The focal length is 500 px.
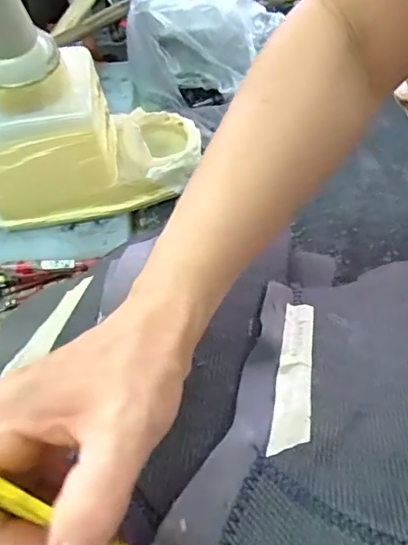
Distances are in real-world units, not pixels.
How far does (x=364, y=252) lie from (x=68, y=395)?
357mm

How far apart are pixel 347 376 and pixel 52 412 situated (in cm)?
19.0

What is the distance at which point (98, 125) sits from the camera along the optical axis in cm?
44.1

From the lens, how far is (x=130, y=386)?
18.0 centimetres

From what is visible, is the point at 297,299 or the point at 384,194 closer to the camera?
the point at 297,299

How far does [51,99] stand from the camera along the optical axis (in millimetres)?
421

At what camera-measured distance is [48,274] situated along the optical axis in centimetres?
50.8

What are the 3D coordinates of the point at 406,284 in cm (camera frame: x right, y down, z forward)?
(16.2, 0.9, 39.3)

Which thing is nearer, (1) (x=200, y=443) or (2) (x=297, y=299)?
(1) (x=200, y=443)

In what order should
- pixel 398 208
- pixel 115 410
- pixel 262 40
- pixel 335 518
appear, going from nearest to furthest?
pixel 115 410
pixel 335 518
pixel 398 208
pixel 262 40

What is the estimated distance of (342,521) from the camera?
211mm

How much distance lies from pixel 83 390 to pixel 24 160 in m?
0.32

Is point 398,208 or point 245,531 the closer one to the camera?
point 245,531

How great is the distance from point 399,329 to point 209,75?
410 millimetres

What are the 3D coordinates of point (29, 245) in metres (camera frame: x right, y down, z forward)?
(-0.172, -0.027, 0.508)

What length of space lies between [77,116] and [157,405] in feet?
1.02

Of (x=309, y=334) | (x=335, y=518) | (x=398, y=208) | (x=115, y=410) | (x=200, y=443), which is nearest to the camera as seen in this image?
(x=115, y=410)

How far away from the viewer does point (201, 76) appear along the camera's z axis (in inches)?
24.29

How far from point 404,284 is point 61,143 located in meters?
0.31

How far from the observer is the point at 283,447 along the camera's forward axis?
0.25 m

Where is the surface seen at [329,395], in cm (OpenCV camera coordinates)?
(7.3, 7.2, 28.9)

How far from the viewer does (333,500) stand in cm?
22.1

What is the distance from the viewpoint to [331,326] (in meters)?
0.35
